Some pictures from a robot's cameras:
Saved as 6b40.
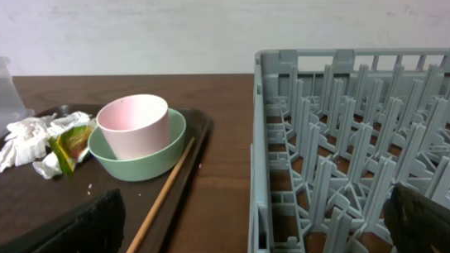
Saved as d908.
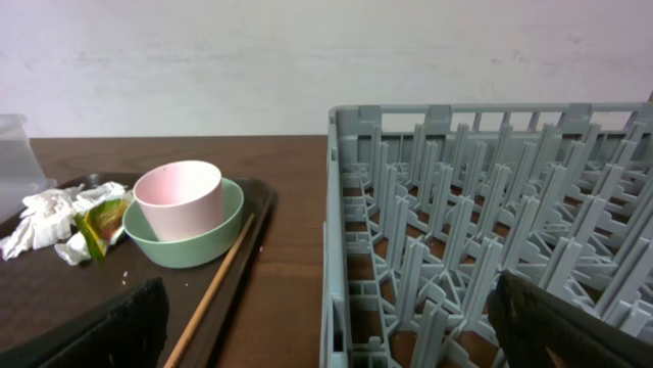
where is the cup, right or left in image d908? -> left
